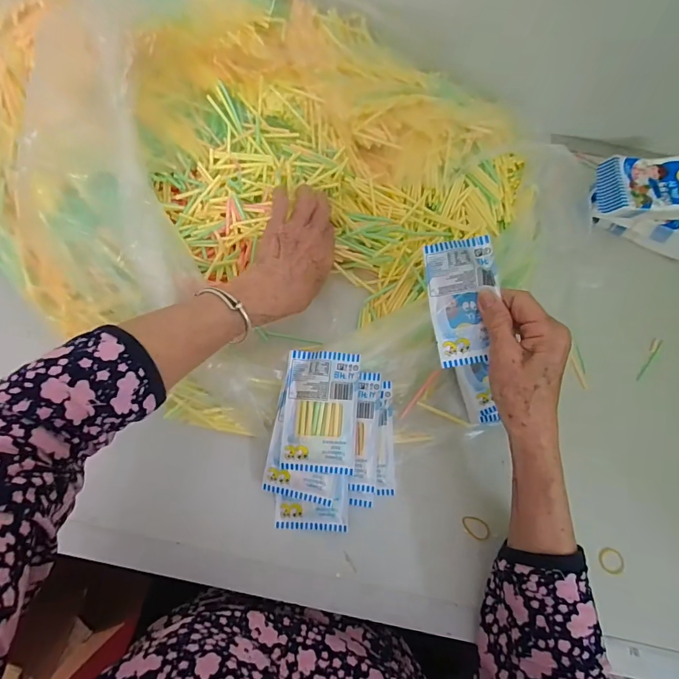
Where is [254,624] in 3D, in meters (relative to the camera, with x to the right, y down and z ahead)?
(-0.067, 0.225, 0.315)

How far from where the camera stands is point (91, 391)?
26.2 centimetres

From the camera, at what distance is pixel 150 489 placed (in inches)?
14.32

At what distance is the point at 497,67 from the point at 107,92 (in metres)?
0.463

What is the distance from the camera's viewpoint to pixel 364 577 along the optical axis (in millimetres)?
338

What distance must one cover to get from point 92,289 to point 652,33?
0.874m

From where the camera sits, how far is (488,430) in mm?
384

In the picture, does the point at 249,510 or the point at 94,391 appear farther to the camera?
the point at 249,510

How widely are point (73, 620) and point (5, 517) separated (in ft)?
1.552

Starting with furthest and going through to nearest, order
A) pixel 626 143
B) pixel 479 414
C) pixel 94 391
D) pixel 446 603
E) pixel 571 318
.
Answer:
pixel 626 143 → pixel 571 318 → pixel 479 414 → pixel 446 603 → pixel 94 391

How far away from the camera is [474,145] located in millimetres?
494

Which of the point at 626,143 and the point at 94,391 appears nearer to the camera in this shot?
the point at 94,391

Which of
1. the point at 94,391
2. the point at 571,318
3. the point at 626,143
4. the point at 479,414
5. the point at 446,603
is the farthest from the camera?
the point at 626,143

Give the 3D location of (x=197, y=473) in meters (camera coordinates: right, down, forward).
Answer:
(-0.129, 0.124, 0.375)

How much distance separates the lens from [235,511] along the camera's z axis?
0.363 m

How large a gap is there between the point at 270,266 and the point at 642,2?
758 millimetres

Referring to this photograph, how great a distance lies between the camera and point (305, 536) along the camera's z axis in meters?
0.348

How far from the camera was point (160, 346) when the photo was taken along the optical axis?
1.004 ft

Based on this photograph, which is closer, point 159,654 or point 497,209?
point 159,654

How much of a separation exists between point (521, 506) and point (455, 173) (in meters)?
0.377

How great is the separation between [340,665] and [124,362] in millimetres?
274

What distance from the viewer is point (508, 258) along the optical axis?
0.445 metres

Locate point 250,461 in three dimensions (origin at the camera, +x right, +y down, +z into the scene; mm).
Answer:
(-82, 115, 379)
